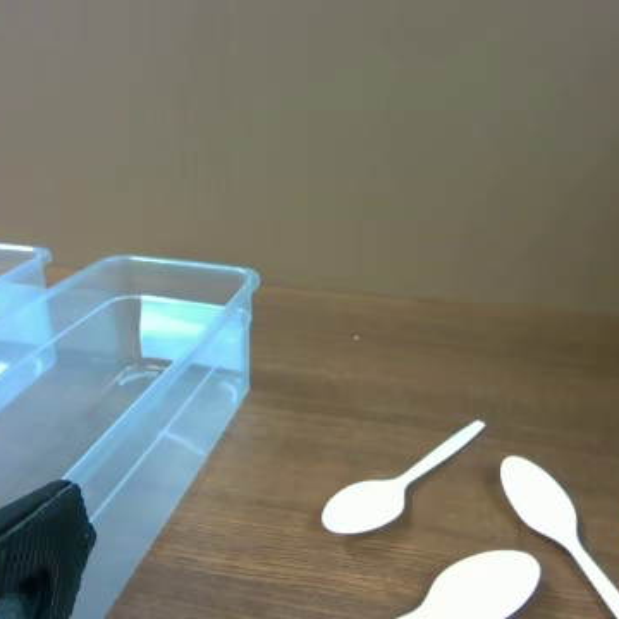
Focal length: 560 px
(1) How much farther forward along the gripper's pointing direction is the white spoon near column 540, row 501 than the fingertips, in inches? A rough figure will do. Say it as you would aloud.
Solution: Eight inches.
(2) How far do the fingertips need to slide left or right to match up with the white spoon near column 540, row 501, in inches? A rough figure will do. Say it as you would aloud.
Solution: Right: four inches.
